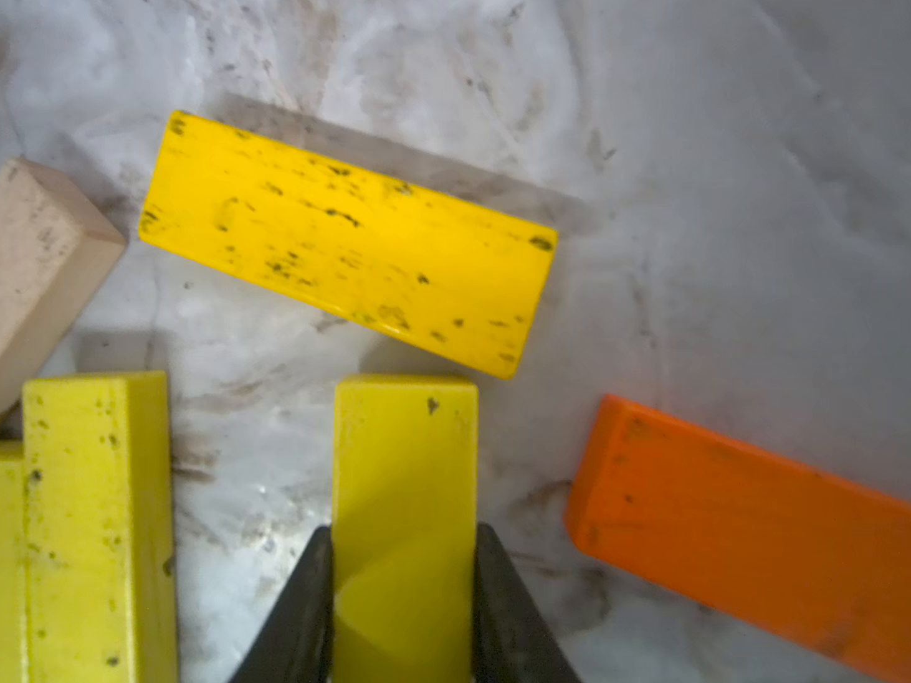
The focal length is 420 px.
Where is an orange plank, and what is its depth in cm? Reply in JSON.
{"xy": [786, 540], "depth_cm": 7.6}
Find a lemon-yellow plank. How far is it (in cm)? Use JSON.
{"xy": [404, 450], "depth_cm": 8.2}
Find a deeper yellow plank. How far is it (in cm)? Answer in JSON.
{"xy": [349, 243], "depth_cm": 8.9}
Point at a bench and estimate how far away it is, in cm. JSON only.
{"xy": [786, 134], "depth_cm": 8.8}
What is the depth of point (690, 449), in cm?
7.9
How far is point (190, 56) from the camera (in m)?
0.111
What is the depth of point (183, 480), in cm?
11.1
